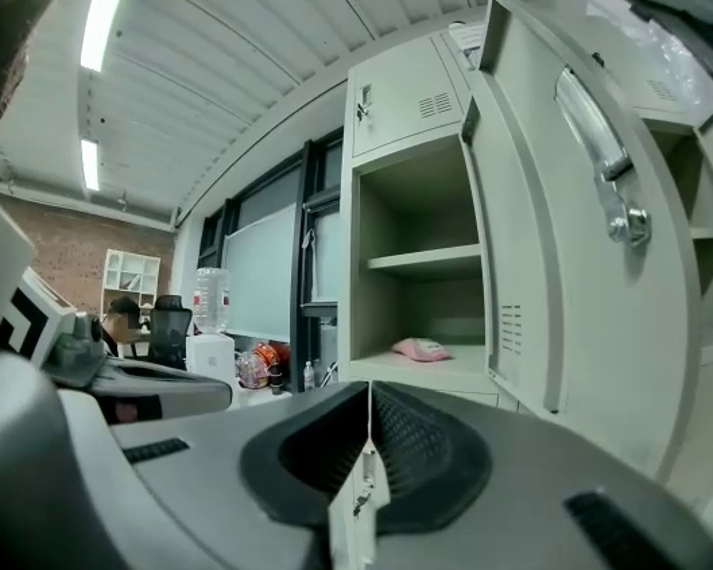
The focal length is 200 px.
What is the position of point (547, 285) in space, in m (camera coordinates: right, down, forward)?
(0.159, 0.001, 0.129)

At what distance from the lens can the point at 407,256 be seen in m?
0.398

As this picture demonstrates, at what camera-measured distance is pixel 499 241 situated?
0.235 meters

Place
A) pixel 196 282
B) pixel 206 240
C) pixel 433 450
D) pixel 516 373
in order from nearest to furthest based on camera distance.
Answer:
pixel 433 450 < pixel 516 373 < pixel 196 282 < pixel 206 240

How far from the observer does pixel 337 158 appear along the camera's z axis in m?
1.620

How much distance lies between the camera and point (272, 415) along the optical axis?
6.5 centimetres

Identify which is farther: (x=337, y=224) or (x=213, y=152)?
(x=213, y=152)

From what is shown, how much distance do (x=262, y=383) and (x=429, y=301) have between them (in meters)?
1.467

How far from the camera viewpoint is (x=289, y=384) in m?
1.486

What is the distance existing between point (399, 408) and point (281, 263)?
5.942 feet

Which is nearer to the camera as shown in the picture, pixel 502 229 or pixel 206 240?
pixel 502 229

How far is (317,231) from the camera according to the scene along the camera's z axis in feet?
5.078

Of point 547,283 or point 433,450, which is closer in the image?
point 433,450

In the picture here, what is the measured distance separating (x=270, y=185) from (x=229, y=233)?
3.151 feet

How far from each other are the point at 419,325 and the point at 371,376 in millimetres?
416

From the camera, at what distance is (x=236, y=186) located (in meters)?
2.296

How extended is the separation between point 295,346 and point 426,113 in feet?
4.769

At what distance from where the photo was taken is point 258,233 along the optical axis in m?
2.045

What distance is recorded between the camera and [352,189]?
1.389ft

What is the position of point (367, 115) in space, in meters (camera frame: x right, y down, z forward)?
(0.021, -0.427, 0.422)

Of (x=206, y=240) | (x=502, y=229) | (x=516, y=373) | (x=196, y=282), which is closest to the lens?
(x=516, y=373)

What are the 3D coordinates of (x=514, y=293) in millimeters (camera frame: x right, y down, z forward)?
(186, 10, 202)

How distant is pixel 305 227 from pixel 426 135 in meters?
1.303
